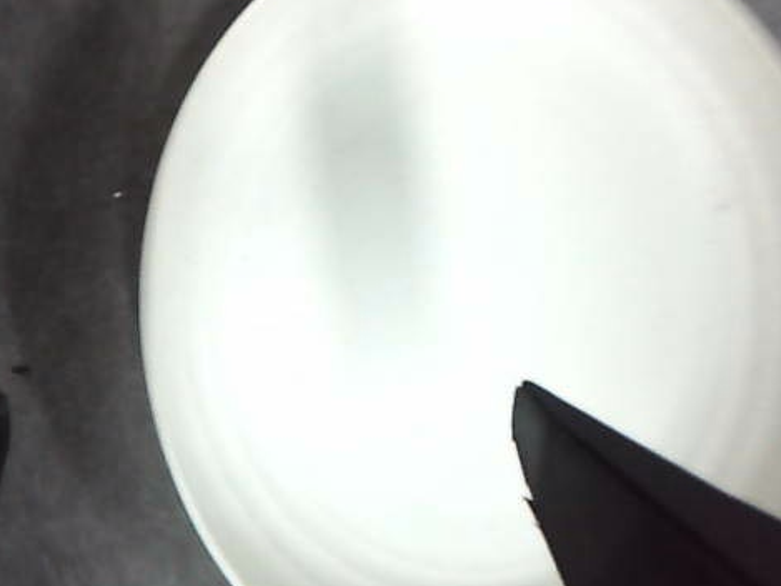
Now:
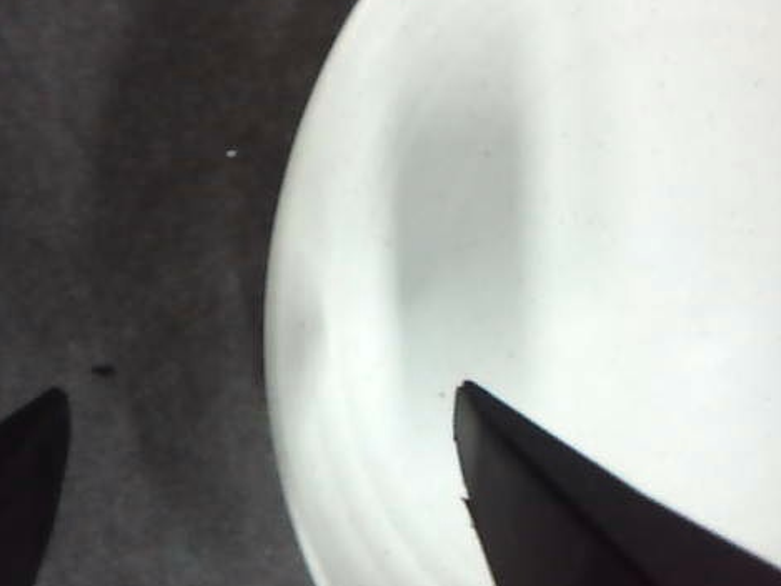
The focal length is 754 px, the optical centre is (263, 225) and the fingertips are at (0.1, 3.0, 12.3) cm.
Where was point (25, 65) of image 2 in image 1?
out of view
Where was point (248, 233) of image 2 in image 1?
[134, 256]
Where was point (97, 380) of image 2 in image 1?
[16, 378]
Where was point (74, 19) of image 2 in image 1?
out of view
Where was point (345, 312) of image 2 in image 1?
[211, 317]
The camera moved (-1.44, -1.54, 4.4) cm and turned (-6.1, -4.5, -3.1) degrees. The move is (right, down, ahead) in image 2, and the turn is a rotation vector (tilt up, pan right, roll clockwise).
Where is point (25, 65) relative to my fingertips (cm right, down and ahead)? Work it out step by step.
Same point in image 1: out of view, so can't triangulate
Depth by eye ≈ 13.7 cm
Right of the camera = (x − centre x) × depth / focal length = (25 − 263) × 13.7 / 754 = -4.3 cm
Down from the camera = (y − centre y) × depth / focal length = (65 − 225) × 13.7 / 754 = -2.9 cm
Offset = (right, down, depth) − fingertips = (-4.3, -2.9, 13.7) − (0.1, 3.0, 12.3) = (-4.4, -5.9, 1.4) cm
Would the fingertips close on that exact spot? no
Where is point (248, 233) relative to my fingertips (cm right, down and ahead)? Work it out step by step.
Same point in image 1: (134, 256)
Lens distortion: small
Without the rotation = (134, 256) rotated by (6.1, 4.5, 3.1) degrees = (195, 170)
Disparity in y = 170 − 233 = -63 px
Pixels from centre = 170 − 225 = -55 px
Depth = (focal length × move down − pixels from centre × move ahead) / disparity = (754 × (-1.54) − (-55) × 4.4) / (-63) = (-1161.16 − (-242)) / (-63) = -919.16 / (-63) = 14.6 cm
Right of the camera = (x − centre x) × depth / focal length = (248 − 263) × 14.6 / 754 = -0.3 cm
Down from the camera = (y − centre y) × depth / focal length = (233 − 225) × 14.6 / 754 = 0.2 cm
Offset = (right, down, depth) − fingertips = (-0.3, 0.2, 14.6) − (0.1, 3.0, 12.3) = (-0.4, -2.8, 2.3) cm
Would the fingertips close on that exact spot? no
